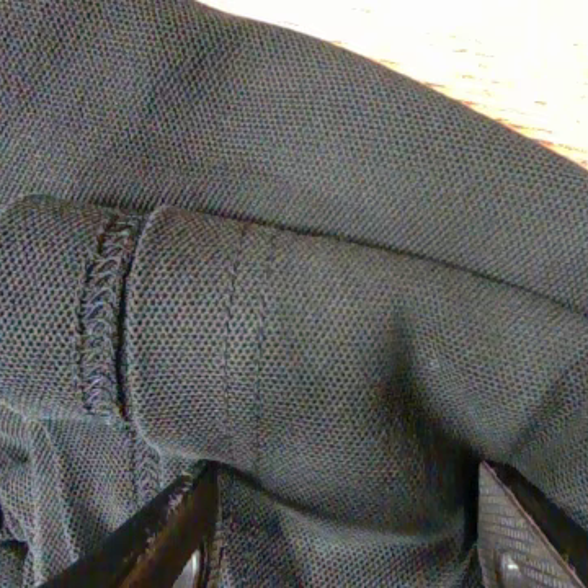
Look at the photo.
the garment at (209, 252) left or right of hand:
left
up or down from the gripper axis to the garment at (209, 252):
up
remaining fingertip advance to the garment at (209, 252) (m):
0.01
